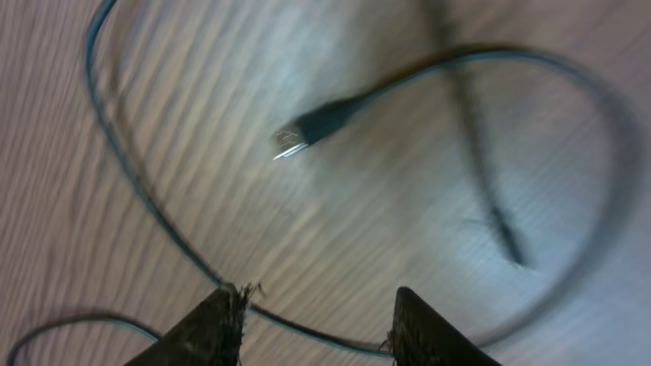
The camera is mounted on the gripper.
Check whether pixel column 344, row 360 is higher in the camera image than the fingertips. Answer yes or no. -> no
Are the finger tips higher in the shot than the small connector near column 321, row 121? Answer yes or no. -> no
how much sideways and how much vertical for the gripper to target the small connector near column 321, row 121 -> 1 mm to the left; 30 mm up
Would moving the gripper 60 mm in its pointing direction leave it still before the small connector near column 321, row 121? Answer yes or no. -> yes
